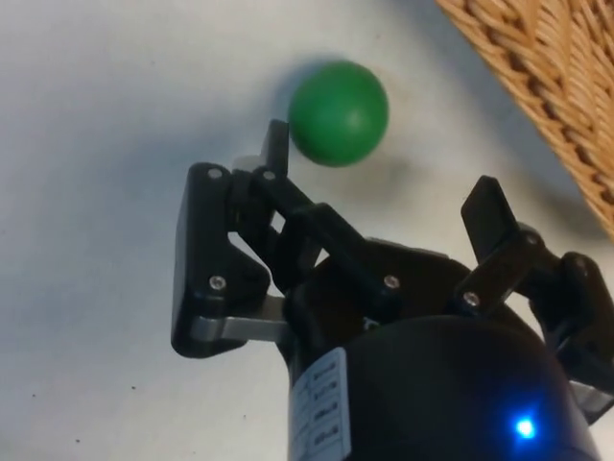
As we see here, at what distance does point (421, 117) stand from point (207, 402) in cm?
26.1

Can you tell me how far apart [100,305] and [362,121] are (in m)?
0.208

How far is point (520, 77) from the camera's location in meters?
0.202

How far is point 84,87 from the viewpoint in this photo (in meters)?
0.261

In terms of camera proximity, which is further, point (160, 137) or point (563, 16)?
point (160, 137)

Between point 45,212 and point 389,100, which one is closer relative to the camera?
point 389,100

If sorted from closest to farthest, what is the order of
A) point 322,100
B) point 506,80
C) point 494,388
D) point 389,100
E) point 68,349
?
point 494,388, point 506,80, point 322,100, point 389,100, point 68,349

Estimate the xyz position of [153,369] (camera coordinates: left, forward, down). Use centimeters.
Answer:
(10.5, 39.5, 8.6)

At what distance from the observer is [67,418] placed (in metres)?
0.427

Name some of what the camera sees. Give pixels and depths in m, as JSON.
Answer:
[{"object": "green ball", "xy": [339, 112], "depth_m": 0.232}]

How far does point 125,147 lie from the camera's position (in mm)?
282

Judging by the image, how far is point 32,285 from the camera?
1.114 feet

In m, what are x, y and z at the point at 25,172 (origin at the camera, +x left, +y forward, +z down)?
(0.139, 0.289, -0.034)

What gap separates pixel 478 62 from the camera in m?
0.260

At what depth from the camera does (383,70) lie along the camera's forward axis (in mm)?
261

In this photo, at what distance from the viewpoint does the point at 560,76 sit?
0.208m

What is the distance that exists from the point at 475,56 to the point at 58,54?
0.591 feet

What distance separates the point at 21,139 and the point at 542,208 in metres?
0.266
